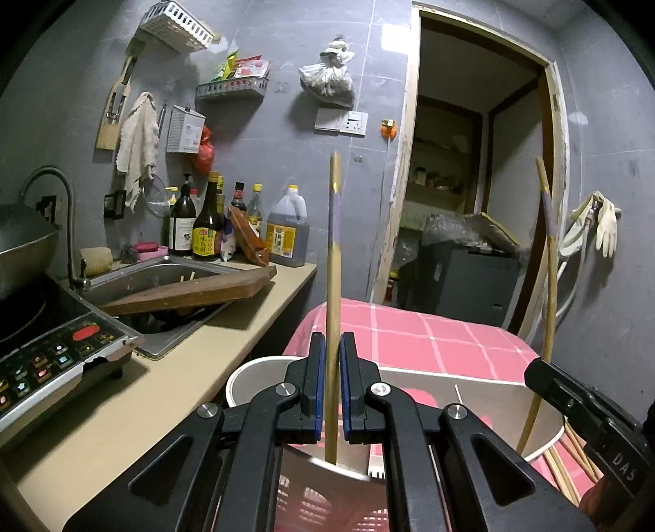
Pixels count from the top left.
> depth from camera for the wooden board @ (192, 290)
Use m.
0.351 m
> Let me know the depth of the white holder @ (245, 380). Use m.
0.114 m
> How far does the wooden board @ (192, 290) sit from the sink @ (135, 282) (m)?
0.334 m
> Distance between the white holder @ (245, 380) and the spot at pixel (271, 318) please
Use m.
0.326 m
